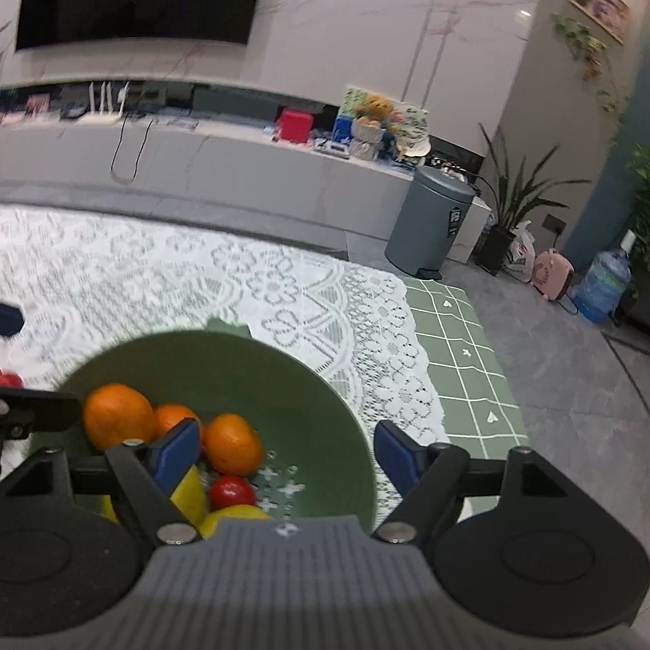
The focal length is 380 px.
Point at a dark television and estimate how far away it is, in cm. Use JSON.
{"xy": [214, 23], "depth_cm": 110.4}
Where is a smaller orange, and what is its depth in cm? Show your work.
Pixel: (233, 448)
Endpoints: (213, 420), (252, 473)
Apparent size = sqrt((252 - 213)^2 + (473 - 420)^2) = 66 px
Actual size: about 4.5 cm
Distance = focal length * actual size / apparent size = 380 * 4.5 / 66 = 25.9 cm
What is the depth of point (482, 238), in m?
1.617
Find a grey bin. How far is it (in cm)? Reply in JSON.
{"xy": [436, 204], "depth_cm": 122.5}
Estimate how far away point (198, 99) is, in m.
1.472
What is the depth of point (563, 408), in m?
1.054
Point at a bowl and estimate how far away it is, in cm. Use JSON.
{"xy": [317, 470], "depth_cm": 24.8}
